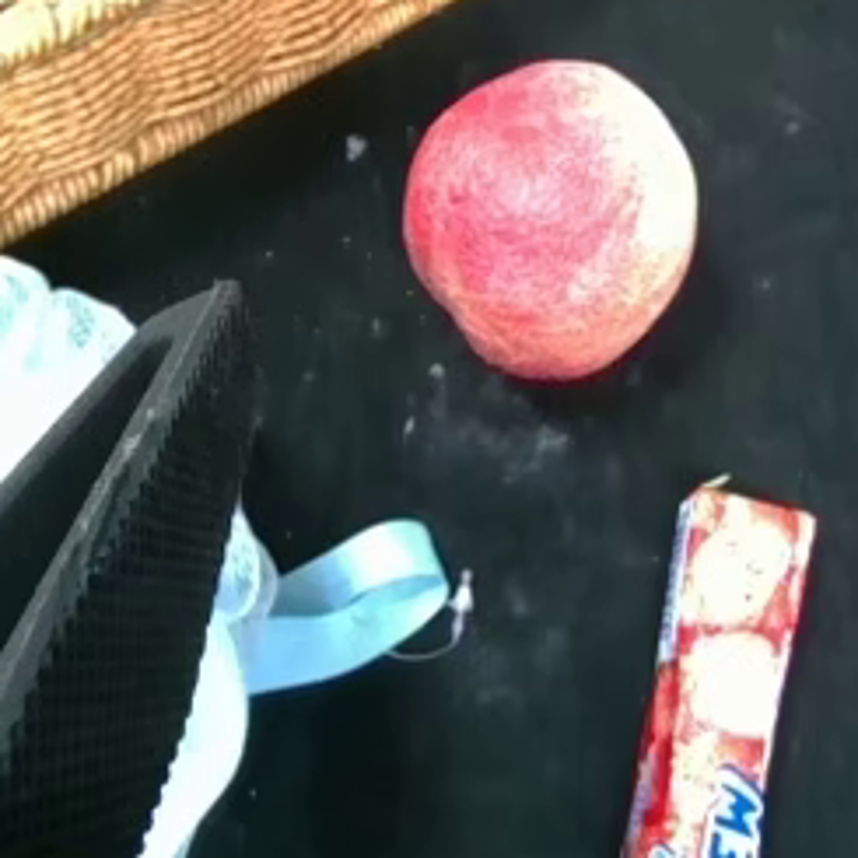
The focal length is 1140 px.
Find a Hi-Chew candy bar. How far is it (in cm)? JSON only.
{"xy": [719, 733], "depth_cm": 24.3}
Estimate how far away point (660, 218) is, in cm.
24.4
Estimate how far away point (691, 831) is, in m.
0.234
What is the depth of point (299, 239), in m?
0.288
